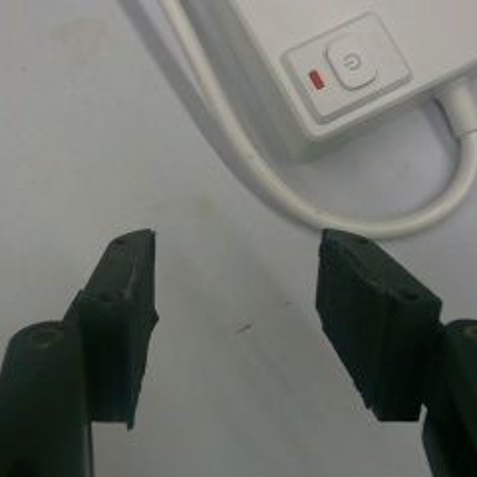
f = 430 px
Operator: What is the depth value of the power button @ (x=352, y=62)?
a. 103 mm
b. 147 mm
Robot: b
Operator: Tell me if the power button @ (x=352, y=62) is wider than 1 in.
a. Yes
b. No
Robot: b
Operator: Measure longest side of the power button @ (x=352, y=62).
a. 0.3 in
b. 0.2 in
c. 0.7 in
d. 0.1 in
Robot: c
